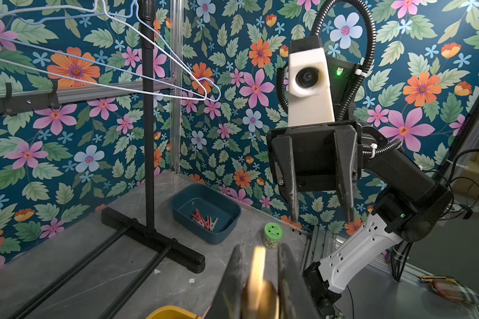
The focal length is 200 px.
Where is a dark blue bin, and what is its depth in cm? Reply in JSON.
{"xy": [199, 196], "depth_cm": 85.9}
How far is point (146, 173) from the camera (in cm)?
53.9
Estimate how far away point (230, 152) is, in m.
0.905
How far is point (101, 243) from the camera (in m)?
0.619
